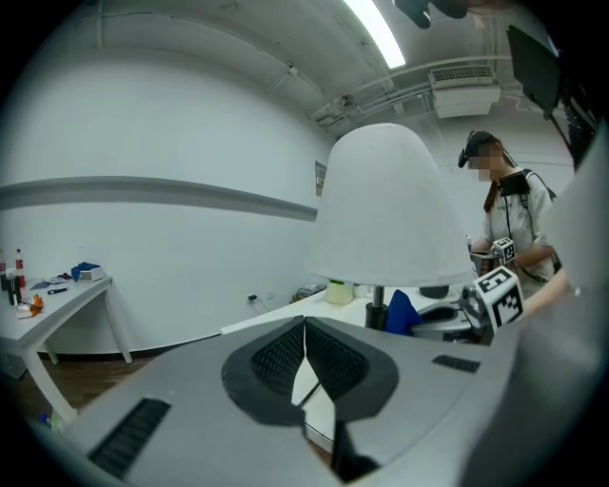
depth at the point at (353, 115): 187 centimeters
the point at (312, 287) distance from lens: 190 centimeters
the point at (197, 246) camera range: 110 centimeters
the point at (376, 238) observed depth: 11 centimeters
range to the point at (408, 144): 11 centimeters
